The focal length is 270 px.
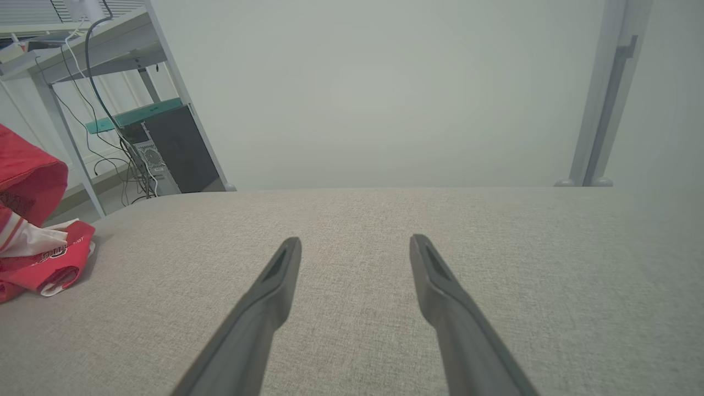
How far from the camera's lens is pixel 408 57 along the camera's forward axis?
559mm

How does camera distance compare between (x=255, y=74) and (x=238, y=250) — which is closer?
(x=238, y=250)

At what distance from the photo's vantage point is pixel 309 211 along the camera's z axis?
1.190 ft

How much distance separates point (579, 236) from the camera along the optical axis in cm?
23.8

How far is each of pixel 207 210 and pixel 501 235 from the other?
1.362 feet

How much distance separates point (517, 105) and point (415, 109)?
0.671ft

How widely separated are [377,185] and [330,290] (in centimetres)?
54.9

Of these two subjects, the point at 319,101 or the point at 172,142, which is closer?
the point at 319,101

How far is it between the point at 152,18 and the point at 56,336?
0.821 meters

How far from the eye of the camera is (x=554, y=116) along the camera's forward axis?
53.1 cm

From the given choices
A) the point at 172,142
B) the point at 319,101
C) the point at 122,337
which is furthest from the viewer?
the point at 172,142

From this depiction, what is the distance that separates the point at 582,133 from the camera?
530 millimetres

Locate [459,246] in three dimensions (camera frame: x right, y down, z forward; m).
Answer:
(0.099, 0.025, 0.249)

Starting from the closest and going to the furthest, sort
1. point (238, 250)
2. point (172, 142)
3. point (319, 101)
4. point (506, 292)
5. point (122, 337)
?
point (506, 292), point (122, 337), point (238, 250), point (319, 101), point (172, 142)

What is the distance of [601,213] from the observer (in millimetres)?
264

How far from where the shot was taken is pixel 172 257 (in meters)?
0.317

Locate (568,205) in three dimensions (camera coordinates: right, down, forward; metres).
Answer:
(0.234, -0.015, 0.287)

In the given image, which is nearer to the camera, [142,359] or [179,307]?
[142,359]

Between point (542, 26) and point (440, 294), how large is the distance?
61.4 cm

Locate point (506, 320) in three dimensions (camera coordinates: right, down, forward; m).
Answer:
(0.103, 0.067, 0.178)

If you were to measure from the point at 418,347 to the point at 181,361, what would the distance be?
0.558ft

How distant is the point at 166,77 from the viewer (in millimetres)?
1804

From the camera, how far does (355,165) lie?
73.5cm
